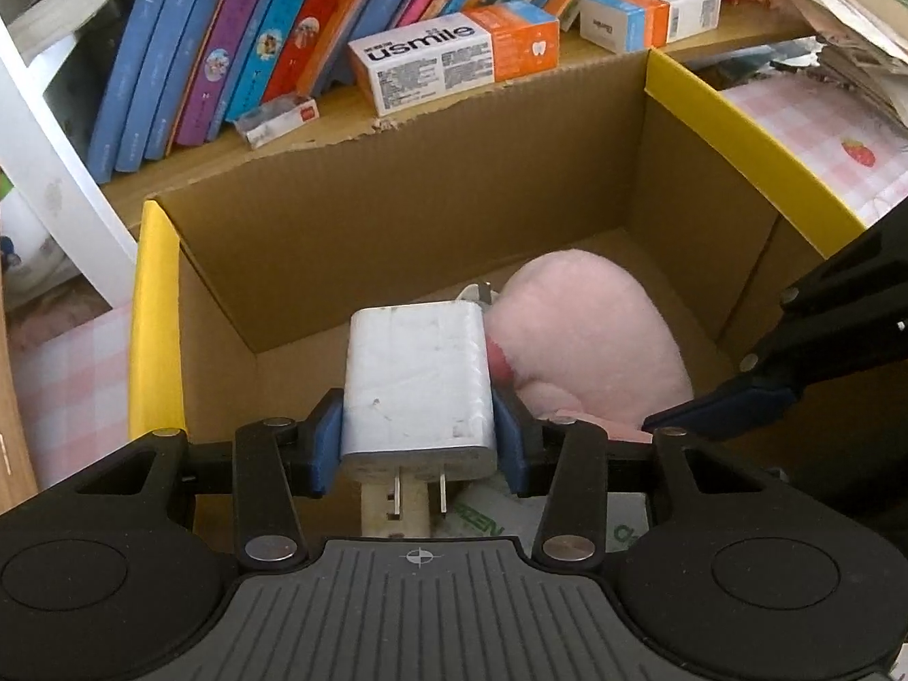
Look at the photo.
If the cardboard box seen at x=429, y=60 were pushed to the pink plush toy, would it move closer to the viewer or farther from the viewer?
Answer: closer
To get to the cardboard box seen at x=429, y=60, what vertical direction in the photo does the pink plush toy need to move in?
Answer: up
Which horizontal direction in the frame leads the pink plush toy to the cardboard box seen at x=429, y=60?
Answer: left
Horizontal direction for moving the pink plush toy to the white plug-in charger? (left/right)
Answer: left
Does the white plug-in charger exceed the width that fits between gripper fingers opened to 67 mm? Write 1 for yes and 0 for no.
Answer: 0
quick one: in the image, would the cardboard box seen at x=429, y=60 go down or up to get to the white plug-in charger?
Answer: down
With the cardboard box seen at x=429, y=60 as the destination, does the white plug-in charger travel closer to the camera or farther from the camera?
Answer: farther
